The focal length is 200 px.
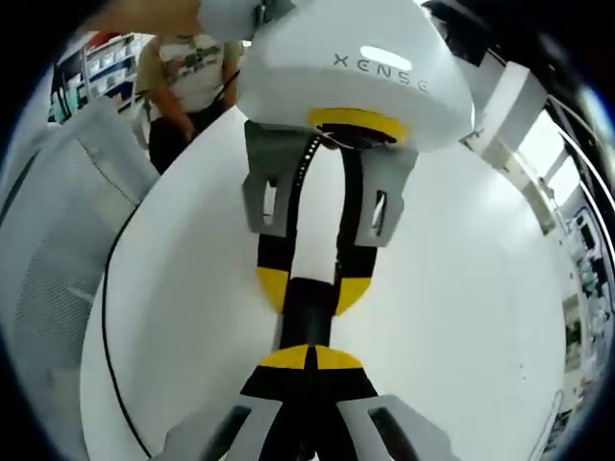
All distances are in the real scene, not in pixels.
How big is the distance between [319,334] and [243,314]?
63 millimetres

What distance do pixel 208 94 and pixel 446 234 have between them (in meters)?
0.936

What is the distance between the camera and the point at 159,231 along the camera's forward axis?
0.176m

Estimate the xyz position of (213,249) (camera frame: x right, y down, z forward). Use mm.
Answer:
(-89, 2, 178)

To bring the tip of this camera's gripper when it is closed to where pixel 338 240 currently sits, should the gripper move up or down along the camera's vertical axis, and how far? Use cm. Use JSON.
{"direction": "up", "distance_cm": 6.0}

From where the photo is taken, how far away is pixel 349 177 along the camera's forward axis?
0.353 feet

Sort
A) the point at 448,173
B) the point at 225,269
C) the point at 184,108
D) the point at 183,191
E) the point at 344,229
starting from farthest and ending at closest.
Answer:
the point at 184,108 > the point at 448,173 > the point at 183,191 > the point at 225,269 > the point at 344,229

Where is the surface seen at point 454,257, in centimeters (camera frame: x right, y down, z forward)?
(19.6, 1.4, 22.2)

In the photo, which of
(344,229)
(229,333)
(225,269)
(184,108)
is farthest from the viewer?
(184,108)

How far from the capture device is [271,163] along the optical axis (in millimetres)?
96

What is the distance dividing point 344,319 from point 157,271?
7.14 inches

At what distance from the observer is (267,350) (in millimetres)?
144

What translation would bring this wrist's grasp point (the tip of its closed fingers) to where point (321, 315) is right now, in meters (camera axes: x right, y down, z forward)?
(-0.001, -0.003, 0.022)

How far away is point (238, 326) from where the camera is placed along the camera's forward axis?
5.88 inches

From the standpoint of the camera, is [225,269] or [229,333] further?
[225,269]

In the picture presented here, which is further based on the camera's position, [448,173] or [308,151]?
[448,173]

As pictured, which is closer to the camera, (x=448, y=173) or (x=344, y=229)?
(x=344, y=229)

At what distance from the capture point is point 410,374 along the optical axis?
0.146m

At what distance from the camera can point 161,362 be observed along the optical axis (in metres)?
0.118

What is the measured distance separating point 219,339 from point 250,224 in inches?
3.92

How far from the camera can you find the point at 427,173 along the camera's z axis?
0.311 m

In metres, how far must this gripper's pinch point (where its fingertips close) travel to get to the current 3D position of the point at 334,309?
0.026

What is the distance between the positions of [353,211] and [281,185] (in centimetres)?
4.3

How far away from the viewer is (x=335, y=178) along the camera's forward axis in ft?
0.826

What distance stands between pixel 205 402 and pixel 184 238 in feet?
0.507

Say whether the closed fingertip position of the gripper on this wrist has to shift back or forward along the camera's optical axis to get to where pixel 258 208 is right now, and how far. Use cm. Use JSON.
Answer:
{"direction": "back", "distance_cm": 2.0}

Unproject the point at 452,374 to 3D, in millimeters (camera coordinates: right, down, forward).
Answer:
(156, 138, 146)
